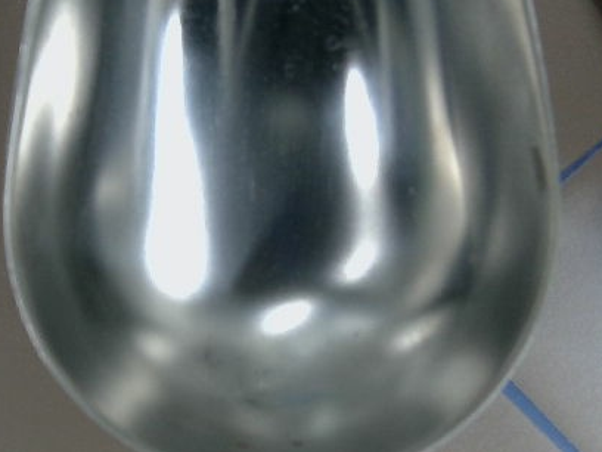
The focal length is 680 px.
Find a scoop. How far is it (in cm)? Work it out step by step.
Position in the image: (284, 204)
Opposite edges: (19, 307), (537, 307)
Apparent size = 537 - 19 = 518 px
Actual size ≈ 11.0 cm
Distance from the camera = focal length * actual size / apparent size = 680 * 11.0 / 518 = 14.4 cm
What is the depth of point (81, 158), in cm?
14.4
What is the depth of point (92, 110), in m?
0.14
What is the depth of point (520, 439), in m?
0.49
